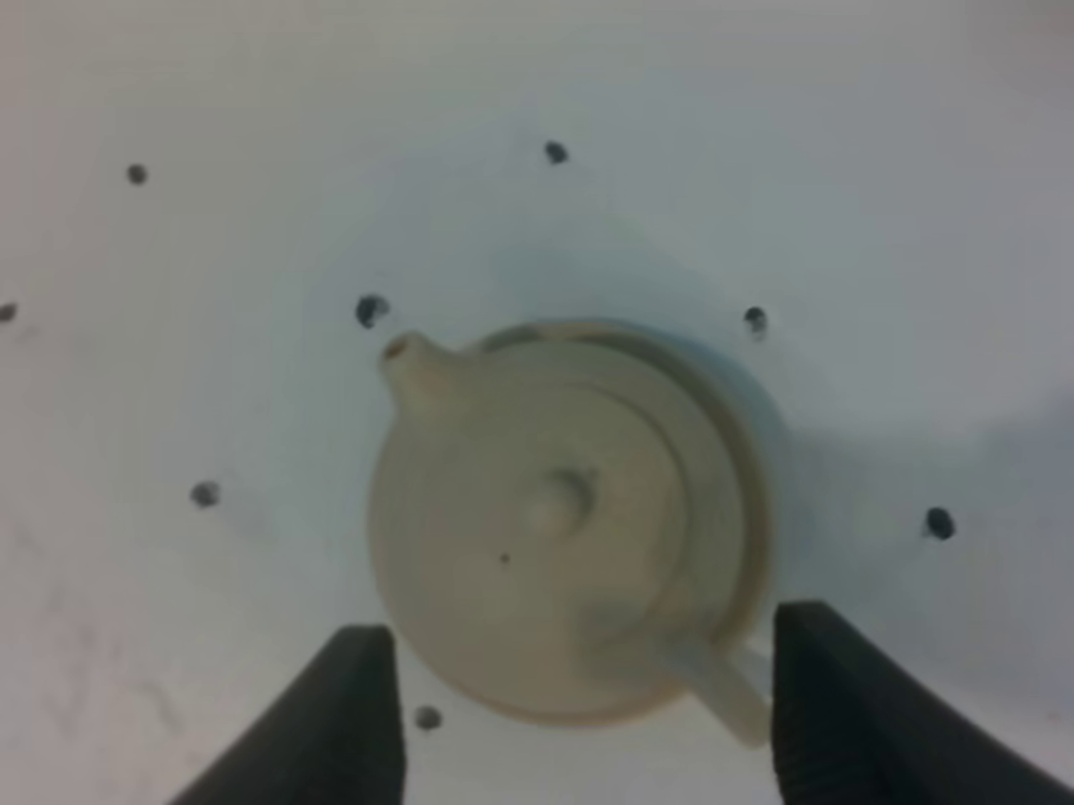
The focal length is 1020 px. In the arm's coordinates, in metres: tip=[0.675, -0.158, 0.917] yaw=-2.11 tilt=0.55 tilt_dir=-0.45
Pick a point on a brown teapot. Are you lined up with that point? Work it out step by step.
Brown teapot: pixel (554, 522)
Going straight down, the gripper lands at: (562, 615)
Error right in the picture ~ -0.002 m
Error up in the picture ~ 0.019 m
Picture right, in the arm's axes = (cos(yaw), sin(yaw)) = (cos(-2.11), sin(-2.11)) = (-0.513, -0.858)
Picture up, in the arm's axes = (-sin(yaw), cos(yaw)) = (0.858, -0.513)
Move = error right * picture right + error up * picture up = -0.002 * (-0.513, -0.858) + 0.019 * (0.858, -0.513) = (0.017, -0.008) m
Target = tip + move = (0.675, -0.158) + (0.017, -0.008) = (0.692, -0.166) m
Distance to move = sqrt(0.017**2 + (-0.008)**2) = 0.019 m
Lined up (within 0.02 m)? 0.019 < 0.02, so yes
